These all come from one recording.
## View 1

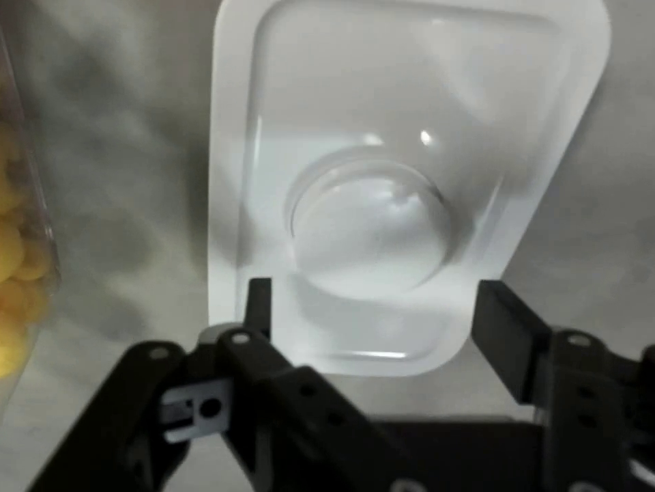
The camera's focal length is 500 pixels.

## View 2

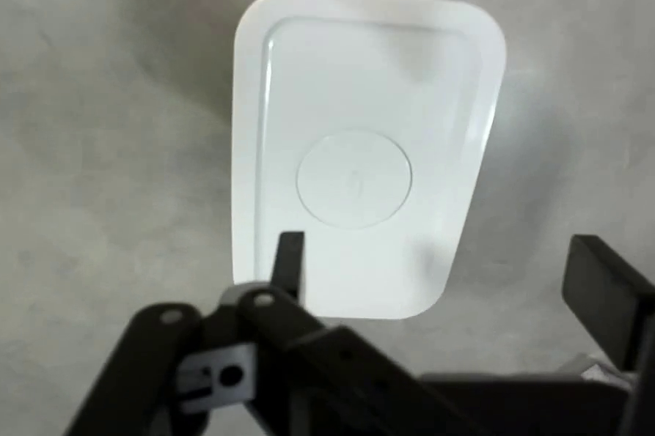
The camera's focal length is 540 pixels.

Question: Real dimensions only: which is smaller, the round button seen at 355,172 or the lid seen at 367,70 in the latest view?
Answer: The round button

